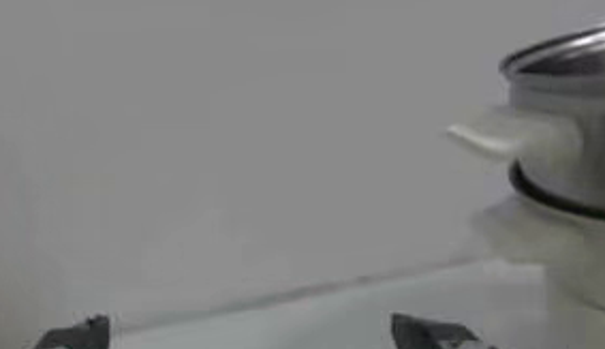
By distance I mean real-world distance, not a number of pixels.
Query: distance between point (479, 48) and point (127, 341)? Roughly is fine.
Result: around 451 mm
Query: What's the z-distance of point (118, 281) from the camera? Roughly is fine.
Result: around 727 mm
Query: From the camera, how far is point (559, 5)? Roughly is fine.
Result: around 693 mm
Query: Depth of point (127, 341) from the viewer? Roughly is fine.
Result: around 696 mm
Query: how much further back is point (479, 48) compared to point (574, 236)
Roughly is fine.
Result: around 304 mm
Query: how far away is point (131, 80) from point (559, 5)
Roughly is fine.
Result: around 416 mm
